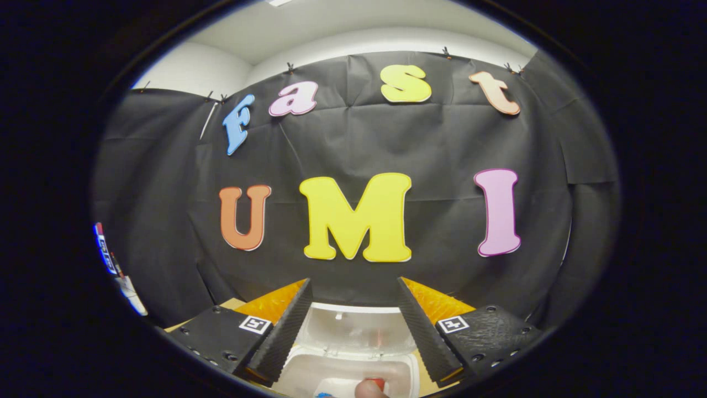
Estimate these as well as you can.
- Would you say the point at (x=306, y=118) is behind the point at (x=450, y=126), depth-wise, from the camera's view? True or false?
- true
- Camera distance of the point at (x=217, y=280)? Give it in centimeters.
- 66.2 centimetres
- Let me know whether the point at (x=369, y=219) is farther from the camera than 34 centimetres. True or false?
- true
- How long would a straight line from the point at (x=284, y=264) to the point at (x=423, y=131) be? Give it in centimeters.
- 71.3 centimetres
- How far from the camera would you say the point at (x=284, y=264) is? Give it in centimeters.
- 58.4 centimetres
